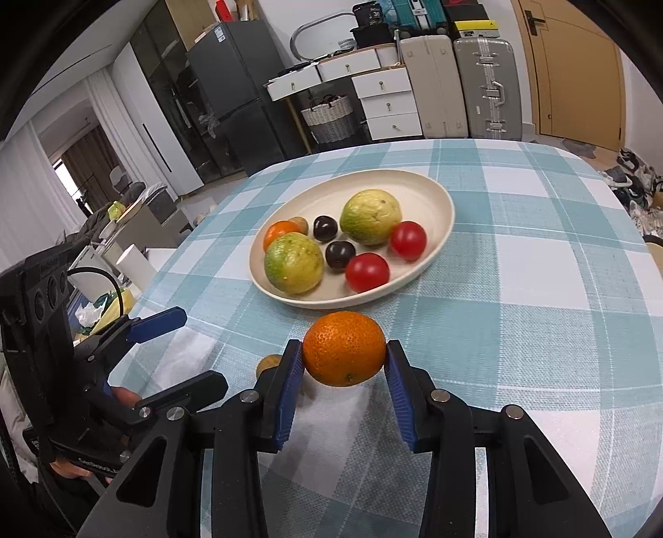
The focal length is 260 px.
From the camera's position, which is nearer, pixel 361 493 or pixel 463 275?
pixel 361 493

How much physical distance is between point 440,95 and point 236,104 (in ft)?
4.936

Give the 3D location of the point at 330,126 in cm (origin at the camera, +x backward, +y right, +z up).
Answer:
(-148.1, -9.5, 109.0)

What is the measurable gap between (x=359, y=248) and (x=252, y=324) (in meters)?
0.118

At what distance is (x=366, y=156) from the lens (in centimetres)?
39.2

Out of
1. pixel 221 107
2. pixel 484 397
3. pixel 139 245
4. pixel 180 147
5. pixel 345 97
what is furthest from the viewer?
pixel 180 147

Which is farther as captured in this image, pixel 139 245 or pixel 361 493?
pixel 139 245

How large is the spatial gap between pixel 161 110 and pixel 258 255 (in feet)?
9.737

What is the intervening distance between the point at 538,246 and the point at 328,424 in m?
0.213

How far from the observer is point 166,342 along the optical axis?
0.238 metres

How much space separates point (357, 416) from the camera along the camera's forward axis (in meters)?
0.136

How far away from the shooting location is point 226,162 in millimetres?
2143

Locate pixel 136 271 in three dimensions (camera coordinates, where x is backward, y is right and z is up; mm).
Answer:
(-498, -541, 39)

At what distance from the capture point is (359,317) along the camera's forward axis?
0.118m

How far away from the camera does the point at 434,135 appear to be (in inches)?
52.12

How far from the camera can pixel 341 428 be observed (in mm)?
133

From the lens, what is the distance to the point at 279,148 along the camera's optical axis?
175.5 cm

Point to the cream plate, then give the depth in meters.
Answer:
(431, 186), 0.227 meters
